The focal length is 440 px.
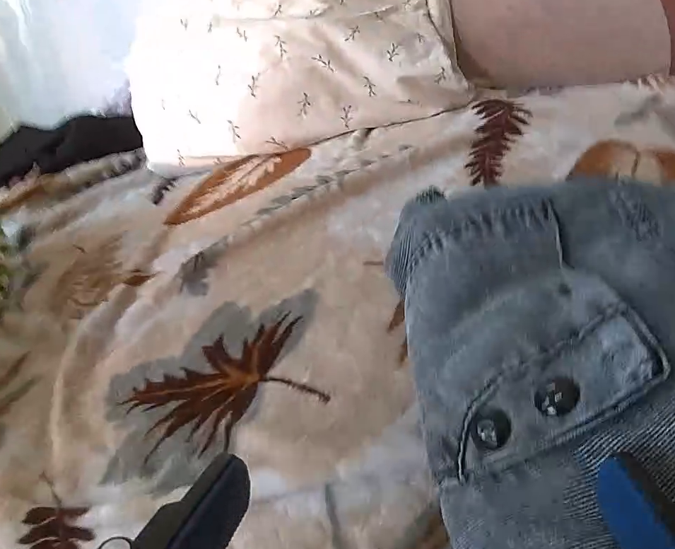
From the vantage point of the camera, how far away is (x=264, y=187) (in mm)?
392

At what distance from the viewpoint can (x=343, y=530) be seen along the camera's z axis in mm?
148

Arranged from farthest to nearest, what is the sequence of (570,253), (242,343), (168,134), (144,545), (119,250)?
(168,134)
(119,250)
(242,343)
(570,253)
(144,545)

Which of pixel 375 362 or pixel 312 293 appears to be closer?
pixel 375 362

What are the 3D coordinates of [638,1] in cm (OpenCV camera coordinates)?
(38.8, -41.3, 41.4)

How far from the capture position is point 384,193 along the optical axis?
328 millimetres

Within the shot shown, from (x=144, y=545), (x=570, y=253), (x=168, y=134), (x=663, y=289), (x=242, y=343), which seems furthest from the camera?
(x=168, y=134)

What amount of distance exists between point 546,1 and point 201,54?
42.3 cm

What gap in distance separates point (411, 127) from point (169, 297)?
0.913 feet

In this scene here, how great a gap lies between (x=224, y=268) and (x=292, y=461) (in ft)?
0.548

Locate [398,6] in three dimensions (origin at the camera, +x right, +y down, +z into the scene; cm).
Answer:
(5.4, -30.9, 42.6)

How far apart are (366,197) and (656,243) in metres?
0.218

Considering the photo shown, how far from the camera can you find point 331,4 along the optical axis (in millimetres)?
405

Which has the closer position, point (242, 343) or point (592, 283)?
point (592, 283)

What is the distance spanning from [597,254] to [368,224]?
17.2 centimetres

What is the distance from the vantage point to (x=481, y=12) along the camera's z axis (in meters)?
0.448

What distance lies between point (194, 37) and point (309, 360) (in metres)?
0.406

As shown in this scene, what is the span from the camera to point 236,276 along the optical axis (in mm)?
296

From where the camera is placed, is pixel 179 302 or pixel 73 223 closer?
pixel 179 302

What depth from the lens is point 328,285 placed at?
0.264 metres

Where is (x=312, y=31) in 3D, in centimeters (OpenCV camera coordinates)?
(-3.5, -24.6, 39.3)

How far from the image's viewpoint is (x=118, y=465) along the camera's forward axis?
0.200m

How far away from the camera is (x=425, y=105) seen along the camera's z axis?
0.424 meters
